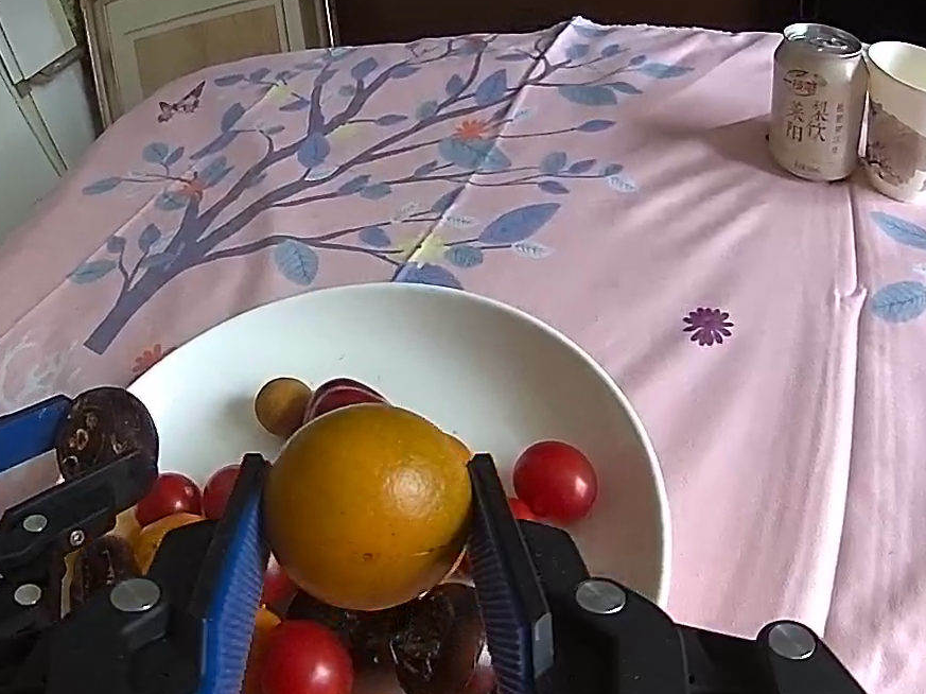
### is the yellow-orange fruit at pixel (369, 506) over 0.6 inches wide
Yep

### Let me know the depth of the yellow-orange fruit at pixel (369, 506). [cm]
Depth: 10 centimeters.

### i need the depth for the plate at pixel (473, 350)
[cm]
It's roughly 29 centimeters from the lens.

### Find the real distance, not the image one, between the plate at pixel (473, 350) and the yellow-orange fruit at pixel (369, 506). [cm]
About 20 centimeters.

